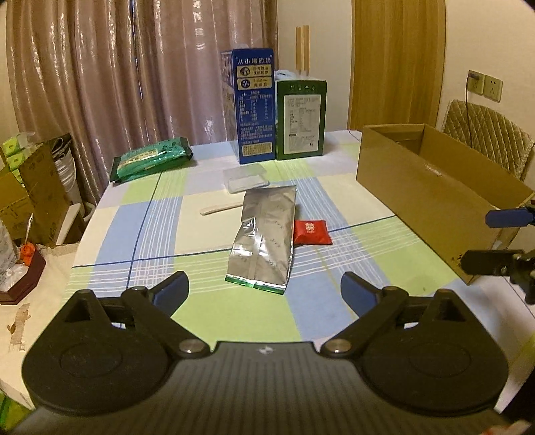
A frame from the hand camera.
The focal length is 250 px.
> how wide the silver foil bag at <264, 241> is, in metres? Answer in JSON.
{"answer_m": 0.077}
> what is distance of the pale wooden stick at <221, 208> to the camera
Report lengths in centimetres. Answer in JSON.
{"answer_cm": 45.4}
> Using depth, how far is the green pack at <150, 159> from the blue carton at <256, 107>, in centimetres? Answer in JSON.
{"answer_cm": 28.3}
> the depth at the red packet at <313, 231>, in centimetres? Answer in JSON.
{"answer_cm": 38.0}
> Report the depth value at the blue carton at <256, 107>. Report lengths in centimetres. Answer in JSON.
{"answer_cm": 52.9}
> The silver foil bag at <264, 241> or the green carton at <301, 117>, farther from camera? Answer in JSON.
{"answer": "green carton"}
